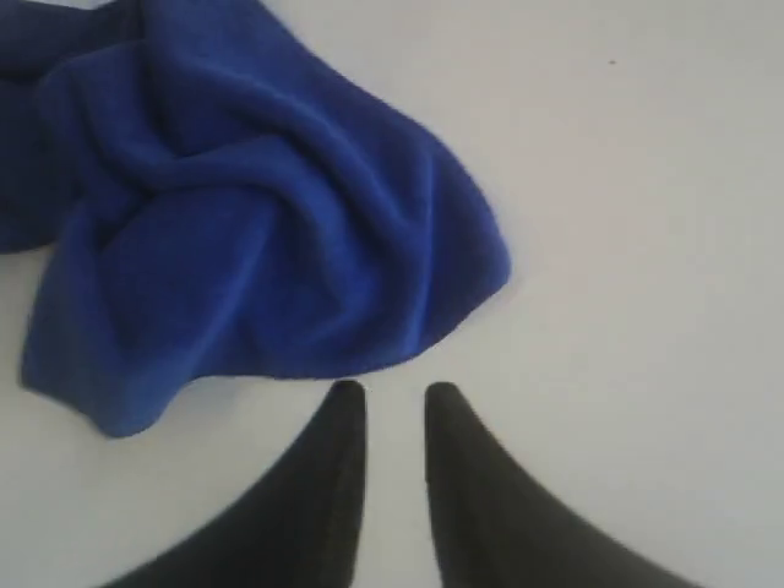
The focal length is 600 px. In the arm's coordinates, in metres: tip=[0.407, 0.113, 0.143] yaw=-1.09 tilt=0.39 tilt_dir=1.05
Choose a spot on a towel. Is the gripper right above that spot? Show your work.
Towel: pixel (271, 234)
Going straight down, the gripper lands at: (455, 344)
Error right in the image ~ -0.077 m
Error up in the image ~ 0.042 m
Image right, in the arm's axes = (cos(yaw), sin(yaw)) = (cos(-1.09), sin(-1.09)) = (0.462, -0.887)
Image up, in the arm's axes = (-sin(yaw), cos(yaw)) = (0.887, 0.462)
Move = error right * image right + error up * image up = -0.077 * (0.462, -0.887) + 0.042 * (0.887, 0.462) = (0.002, 0.088) m
Target = tip + move = (0.407, 0.113) + (0.002, 0.088) = (0.409, 0.201) m
Length of the move = sqrt(0.002**2 + 0.088**2) = 0.088 m
Lined up (within 0.02 m)? 0.088 >= 0.02, so no
